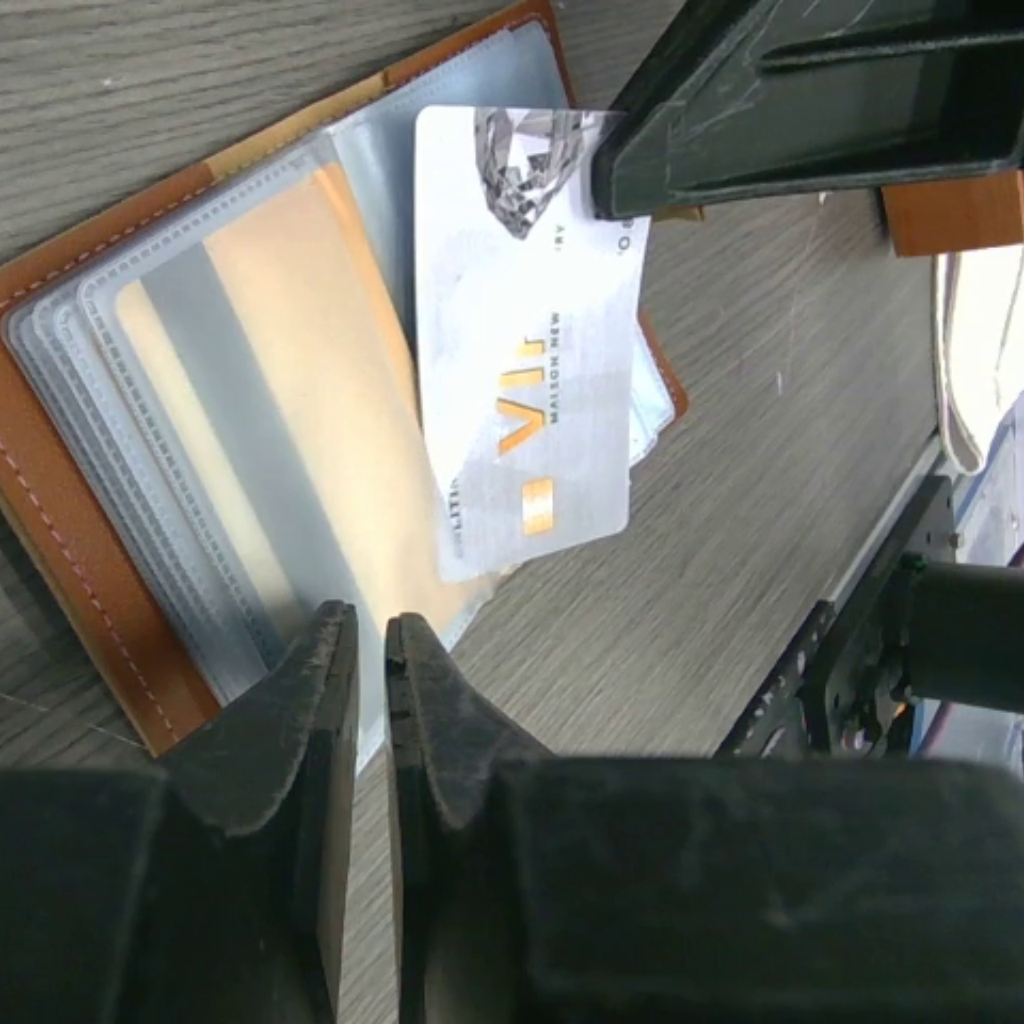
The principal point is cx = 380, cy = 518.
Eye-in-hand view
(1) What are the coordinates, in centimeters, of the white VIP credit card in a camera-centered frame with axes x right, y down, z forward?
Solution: 2.7, -4.7, 17.2
